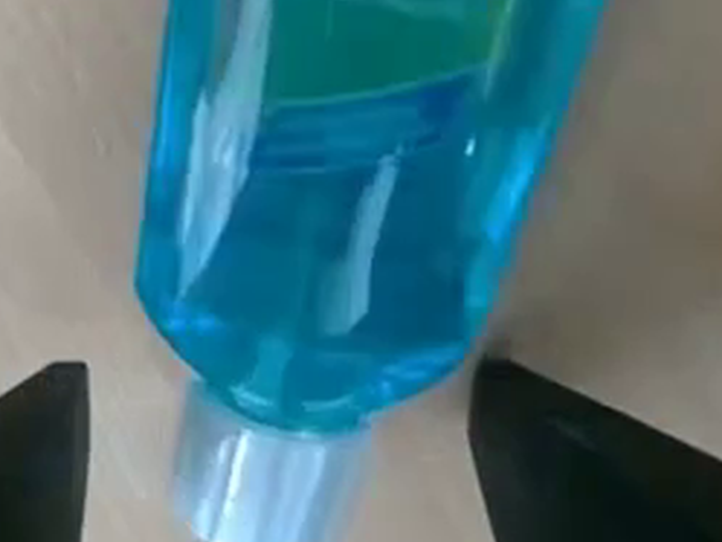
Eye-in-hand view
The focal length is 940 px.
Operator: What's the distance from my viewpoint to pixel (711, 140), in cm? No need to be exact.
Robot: Looks like 9 cm.
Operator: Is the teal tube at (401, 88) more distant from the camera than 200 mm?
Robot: no
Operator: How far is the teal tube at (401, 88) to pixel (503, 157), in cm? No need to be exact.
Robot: Close to 1 cm.
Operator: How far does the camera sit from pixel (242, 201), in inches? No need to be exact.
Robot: 3 in.
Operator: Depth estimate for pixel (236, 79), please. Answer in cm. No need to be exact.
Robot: Close to 8 cm.
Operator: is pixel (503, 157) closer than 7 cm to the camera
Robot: no
